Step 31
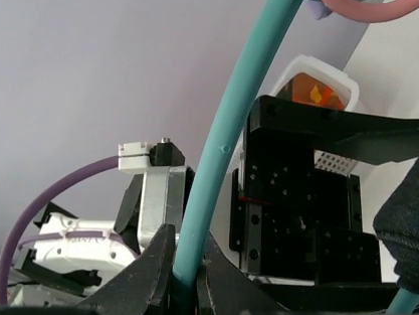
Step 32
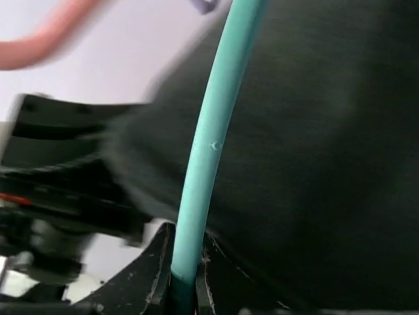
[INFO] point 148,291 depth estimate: 8.2 centimetres
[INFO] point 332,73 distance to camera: 15.8 centimetres
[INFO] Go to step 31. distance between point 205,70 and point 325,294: 70.1 centimetres
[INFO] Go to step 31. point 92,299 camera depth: 7.7 centimetres
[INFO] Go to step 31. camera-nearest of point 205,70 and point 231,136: point 231,136
